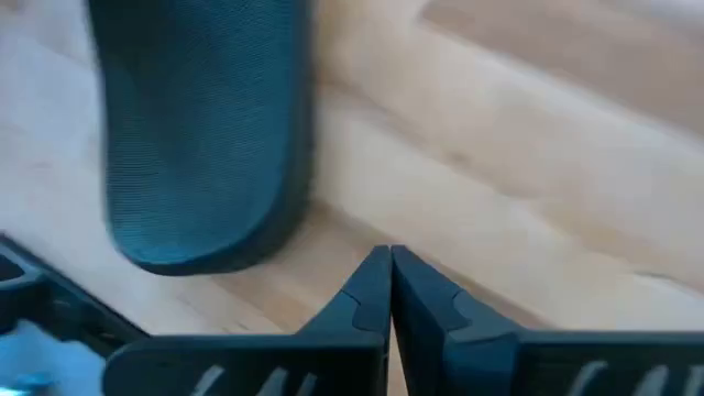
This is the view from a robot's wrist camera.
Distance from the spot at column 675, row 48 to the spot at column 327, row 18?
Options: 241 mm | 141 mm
141 mm
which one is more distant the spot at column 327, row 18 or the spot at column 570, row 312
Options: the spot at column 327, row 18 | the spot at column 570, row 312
the spot at column 327, row 18
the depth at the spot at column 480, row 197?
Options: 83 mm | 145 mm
145 mm
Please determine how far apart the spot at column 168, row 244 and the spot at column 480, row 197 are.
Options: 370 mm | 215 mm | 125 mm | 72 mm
125 mm
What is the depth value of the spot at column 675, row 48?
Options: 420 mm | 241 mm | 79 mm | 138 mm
138 mm
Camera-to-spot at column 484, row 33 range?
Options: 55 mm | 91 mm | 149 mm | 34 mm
149 mm
